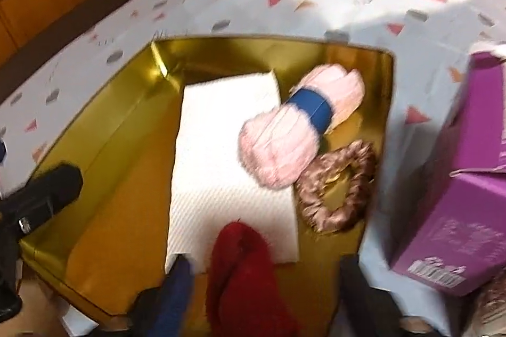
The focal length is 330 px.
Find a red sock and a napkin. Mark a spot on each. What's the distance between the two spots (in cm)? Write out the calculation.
Red sock: pixel (245, 307), depth ≈ 16.5 cm
Napkin: pixel (219, 174), depth ≈ 26.0 cm
Difference in the image plane ≈ 7.5 cm
Depth difference = 26.0 - 16.5 = 9.5 cm
Total distance = √(difference in the image plane² + depth difference²) = √(7.5² + 9.5²) = 12.1 cm
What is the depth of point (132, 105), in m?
0.348
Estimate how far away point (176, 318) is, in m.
0.089
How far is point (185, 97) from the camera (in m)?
0.324
